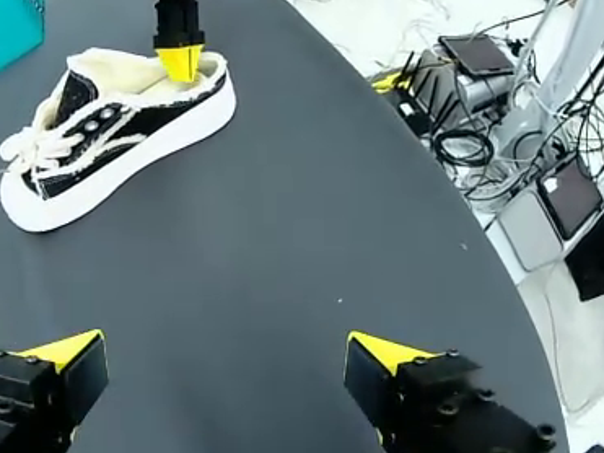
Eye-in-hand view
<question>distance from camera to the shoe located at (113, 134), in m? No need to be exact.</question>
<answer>~0.25 meters.</answer>
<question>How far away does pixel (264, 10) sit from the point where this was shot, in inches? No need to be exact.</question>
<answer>~15 inches.</answer>
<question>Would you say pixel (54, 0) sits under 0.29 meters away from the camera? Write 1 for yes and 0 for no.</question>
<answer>0</answer>
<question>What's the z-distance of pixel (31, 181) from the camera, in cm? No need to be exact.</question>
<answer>~23 centimeters.</answer>
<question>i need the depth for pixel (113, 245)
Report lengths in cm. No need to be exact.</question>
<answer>~27 centimeters.</answer>
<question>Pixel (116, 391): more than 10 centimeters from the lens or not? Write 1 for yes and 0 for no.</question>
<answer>1</answer>
